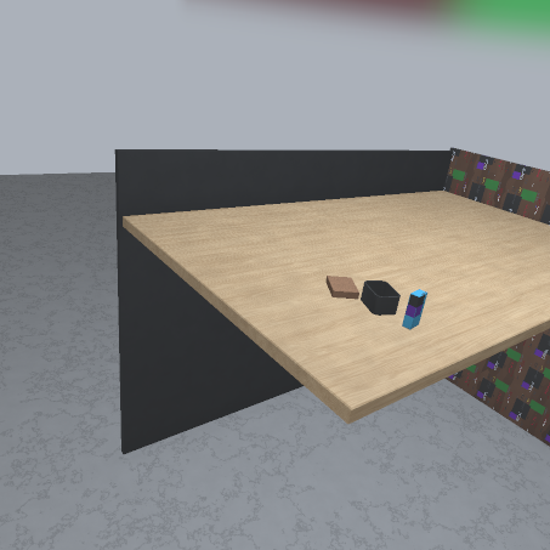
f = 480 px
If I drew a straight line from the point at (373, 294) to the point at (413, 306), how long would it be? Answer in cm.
8.7

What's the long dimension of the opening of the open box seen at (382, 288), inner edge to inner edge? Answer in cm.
7.0

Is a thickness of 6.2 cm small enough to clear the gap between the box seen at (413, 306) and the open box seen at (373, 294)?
no

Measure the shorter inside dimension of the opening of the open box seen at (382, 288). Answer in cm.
4.9

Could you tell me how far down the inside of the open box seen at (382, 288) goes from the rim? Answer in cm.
3.7

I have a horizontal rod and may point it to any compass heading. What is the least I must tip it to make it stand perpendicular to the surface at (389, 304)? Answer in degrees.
1

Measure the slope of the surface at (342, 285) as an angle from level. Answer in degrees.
2

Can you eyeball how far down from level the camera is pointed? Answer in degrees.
24

